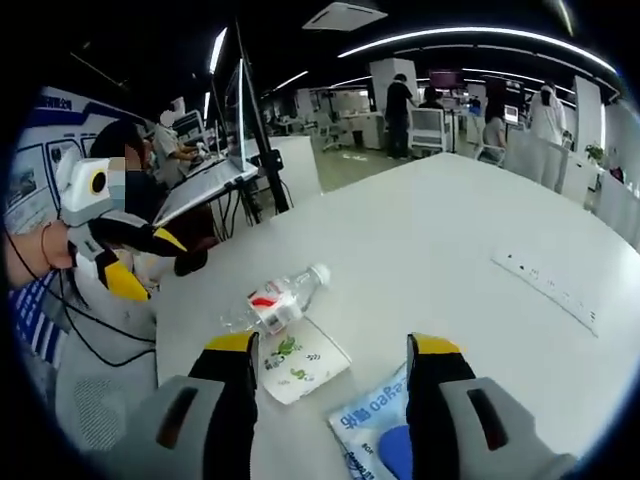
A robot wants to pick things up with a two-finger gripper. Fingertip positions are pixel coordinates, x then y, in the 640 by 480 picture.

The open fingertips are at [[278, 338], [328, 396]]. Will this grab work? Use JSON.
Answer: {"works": true}

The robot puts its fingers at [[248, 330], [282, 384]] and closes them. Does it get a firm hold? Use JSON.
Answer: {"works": false, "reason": "finger_hits_object"}

